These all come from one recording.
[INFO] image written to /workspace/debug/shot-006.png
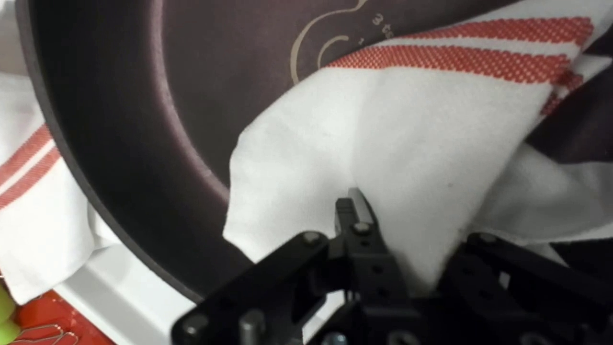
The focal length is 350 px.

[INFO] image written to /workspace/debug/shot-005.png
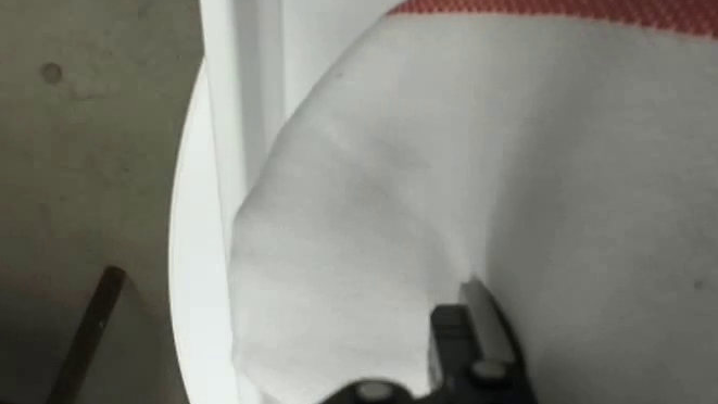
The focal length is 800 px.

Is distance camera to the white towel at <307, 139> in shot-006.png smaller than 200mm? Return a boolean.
True
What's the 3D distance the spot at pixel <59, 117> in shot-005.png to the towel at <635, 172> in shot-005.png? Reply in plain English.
The real-world distance between the spot at pixel <59, 117> in shot-005.png and the towel at <635, 172> in shot-005.png is approximately 1265mm.
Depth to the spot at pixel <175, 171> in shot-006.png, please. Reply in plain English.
From the lens, the spot at pixel <175, 171> in shot-006.png is about 209mm away.
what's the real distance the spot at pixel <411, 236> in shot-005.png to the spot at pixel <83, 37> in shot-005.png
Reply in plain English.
Straight-line distance, the spot at pixel <411, 236> in shot-005.png to the spot at pixel <83, 37> in shot-005.png: 1122mm.
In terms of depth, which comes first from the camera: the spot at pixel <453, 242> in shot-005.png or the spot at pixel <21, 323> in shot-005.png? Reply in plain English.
Weighing the spot at pixel <453, 242> in shot-005.png against the spot at pixel <21, 323> in shot-005.png for camera distance, the nearer is the spot at pixel <453, 242> in shot-005.png.
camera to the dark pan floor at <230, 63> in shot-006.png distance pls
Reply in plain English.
Looking through the camera, the dark pan floor at <230, 63> in shot-006.png is about 196mm away.
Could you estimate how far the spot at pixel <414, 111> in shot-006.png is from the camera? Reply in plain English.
Along the camera's viewing axis, the spot at pixel <414, 111> in shot-006.png is 138mm out.
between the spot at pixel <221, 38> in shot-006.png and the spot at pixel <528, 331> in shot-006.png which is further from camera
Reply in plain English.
Looking at the spot at pixel <221, 38> in shot-006.png and the spot at pixel <528, 331> in shot-006.png, the one further back is the spot at pixel <221, 38> in shot-006.png.
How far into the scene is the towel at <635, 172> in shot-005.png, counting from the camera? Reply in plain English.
The distance from the camera to the towel at <635, 172> in shot-005.png is 126mm.
